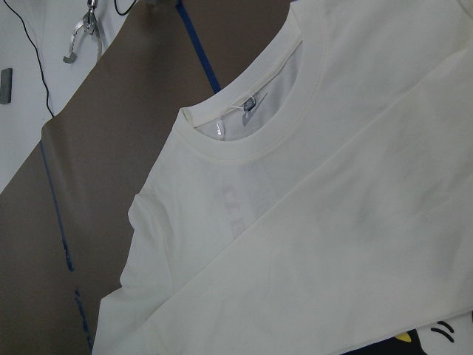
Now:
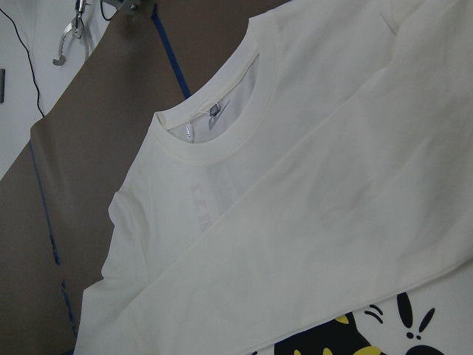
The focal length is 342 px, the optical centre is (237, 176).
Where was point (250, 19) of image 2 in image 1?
[291, 4]
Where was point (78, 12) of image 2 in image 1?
[91, 6]
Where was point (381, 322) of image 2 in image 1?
[452, 341]
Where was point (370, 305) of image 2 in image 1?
[438, 322]
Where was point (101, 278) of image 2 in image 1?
[119, 286]
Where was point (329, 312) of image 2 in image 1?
[387, 329]
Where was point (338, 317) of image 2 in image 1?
[398, 335]
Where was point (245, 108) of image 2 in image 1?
[285, 101]
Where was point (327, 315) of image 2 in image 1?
[384, 332]
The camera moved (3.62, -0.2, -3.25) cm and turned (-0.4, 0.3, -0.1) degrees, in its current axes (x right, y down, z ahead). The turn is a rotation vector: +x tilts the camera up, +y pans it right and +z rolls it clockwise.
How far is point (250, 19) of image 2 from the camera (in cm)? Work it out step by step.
In image 1: (291, 4)
Lens distortion: small
With the camera's turn undone = (291, 4) rotated by (0.4, -0.3, 0.1) degrees = (290, 1)
Disparity in x = 290 - 250 = 40 px
Pixels from centre = 290 - 237 = 53 px
Depth = (focal length · move right - pixels from centre · move ahead) / disparity = (342 · 3.62 - 53 · (-3.25)) / 40 = (1238.04 - (-172.25)) / 40 = 1410.29 / 40 = 35.3 cm
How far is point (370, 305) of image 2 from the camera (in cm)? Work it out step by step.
In image 1: (438, 322)
Lens distortion: small
With the camera's turn undone = (438, 322) rotated by (0.4, -0.3, 0.1) degrees = (435, 319)
Disparity in x = 435 - 370 = 65 px
Pixels from centre = 435 - 237 = 198 px
Depth = (focal length · move right - pixels from centre · move ahead) / disparity = (342 · 3.62 - 198 · (-3.25)) / 65 = (1238.04 - (-643.5)) / 65 = 1881.54 / 65 = 28.9 cm
